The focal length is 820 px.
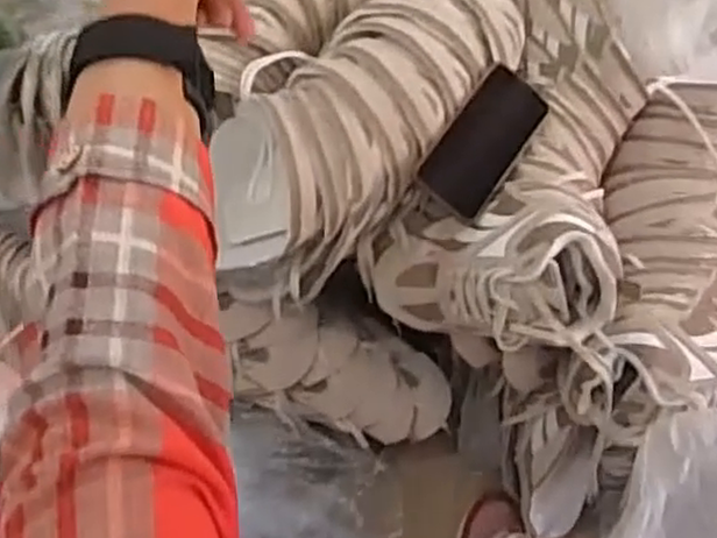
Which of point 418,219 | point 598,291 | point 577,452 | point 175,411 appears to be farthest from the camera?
point 577,452

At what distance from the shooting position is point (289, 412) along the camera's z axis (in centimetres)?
97.2

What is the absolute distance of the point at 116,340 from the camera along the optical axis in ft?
0.91

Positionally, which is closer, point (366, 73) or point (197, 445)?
point (197, 445)

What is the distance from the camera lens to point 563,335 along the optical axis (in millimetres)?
745

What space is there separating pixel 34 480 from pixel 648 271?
0.67 metres

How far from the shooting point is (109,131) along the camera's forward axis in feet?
1.06

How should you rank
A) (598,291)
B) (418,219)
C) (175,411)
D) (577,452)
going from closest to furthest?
1. (175,411)
2. (598,291)
3. (418,219)
4. (577,452)

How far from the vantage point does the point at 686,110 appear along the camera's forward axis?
0.86 m

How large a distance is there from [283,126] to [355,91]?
0.07 metres

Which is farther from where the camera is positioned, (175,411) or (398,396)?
(398,396)

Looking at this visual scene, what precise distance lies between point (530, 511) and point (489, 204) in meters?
0.38

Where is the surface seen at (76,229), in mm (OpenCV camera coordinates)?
(-96, -13, 298)

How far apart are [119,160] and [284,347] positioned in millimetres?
636

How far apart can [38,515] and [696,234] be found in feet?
2.42

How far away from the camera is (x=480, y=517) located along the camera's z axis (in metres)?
0.99

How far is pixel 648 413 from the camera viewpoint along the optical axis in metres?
0.77

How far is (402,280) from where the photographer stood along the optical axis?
0.82m

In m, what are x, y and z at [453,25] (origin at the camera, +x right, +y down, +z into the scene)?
(0.097, -0.242, 0.824)

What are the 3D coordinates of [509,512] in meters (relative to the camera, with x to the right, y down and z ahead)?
(0.186, 0.301, 0.978)

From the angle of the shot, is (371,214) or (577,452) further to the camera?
(577,452)

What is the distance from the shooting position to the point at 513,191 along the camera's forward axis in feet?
2.57

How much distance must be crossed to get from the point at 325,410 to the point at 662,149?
0.49 meters
